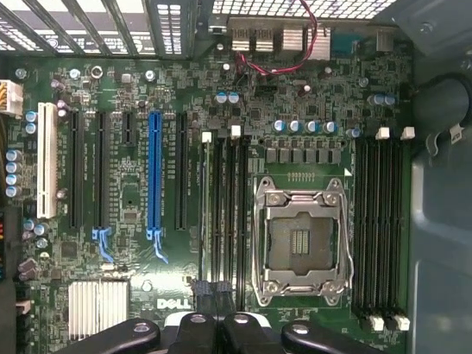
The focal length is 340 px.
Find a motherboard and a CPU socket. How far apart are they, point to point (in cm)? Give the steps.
Motherboard: pixel (166, 176), depth ≈ 27.0 cm
CPU socket: pixel (300, 241), depth ≈ 27.1 cm
Offset in the image plane ≈ 11.9 cm
Depth offset = 27.1 - 27.0 = 0.1 cm
Distance = √(offset in the image plane² + depth offset²) = √(11.9² + 0.1²) = 11.9 cm
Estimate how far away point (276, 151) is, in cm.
27.0
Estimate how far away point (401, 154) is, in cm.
27.3
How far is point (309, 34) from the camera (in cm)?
24.3
